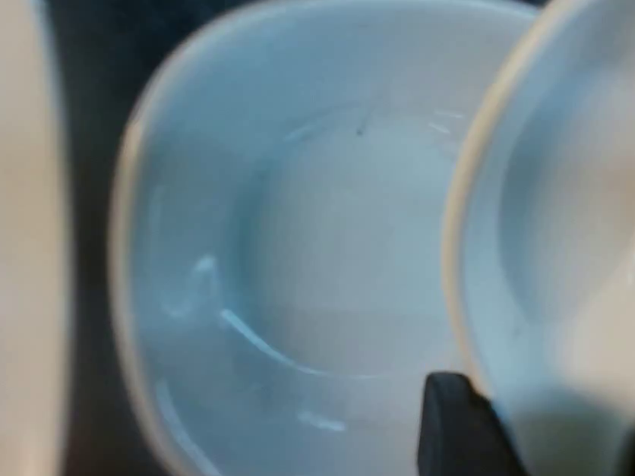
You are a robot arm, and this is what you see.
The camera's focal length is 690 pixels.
Comparing pixel column 330, row 474 and pixel column 323, row 18, the smaller distance from the camera belongs to pixel column 323, row 18.
The depth of pixel column 79, row 418 is 17.5 cm.
The depth of pixel column 339, row 256 is 17.9 cm.
The camera's distance to pixel column 372, row 103 comes out to 16.8 cm.
The camera is separated from pixel column 323, row 398 by 18.6 cm.
Pixel column 66, row 137 lies at roughly 15.8 cm from the camera.
Pixel column 66, row 137 and pixel column 339, row 256 are 7.3 cm apart.
